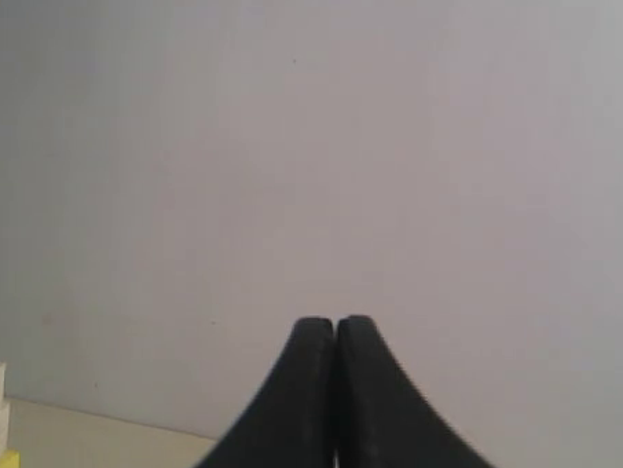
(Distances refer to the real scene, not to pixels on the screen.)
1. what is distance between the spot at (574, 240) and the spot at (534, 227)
Somewhere around 5.1 centimetres.
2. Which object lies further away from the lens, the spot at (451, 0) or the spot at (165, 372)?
The more distant is the spot at (165, 372).
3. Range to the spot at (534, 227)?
Approximately 85.7 centimetres.
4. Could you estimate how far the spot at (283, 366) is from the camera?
It's roughly 9.8 centimetres from the lens.
